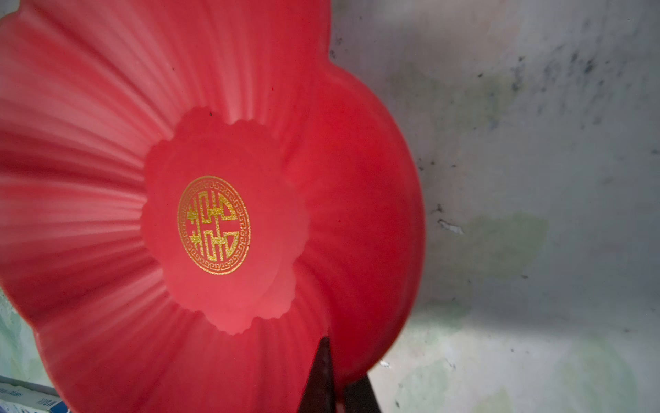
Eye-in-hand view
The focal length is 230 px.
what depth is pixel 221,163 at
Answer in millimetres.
Roughly 126 millimetres
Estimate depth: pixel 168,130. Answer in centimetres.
Roughly 14 centimetres
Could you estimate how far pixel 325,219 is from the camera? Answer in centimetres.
Roughly 11 centimetres
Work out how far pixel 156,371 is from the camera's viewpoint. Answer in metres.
Roughly 0.14 metres
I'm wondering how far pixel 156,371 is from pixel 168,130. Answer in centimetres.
Roughly 13 centimetres
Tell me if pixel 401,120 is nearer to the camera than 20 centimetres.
Yes
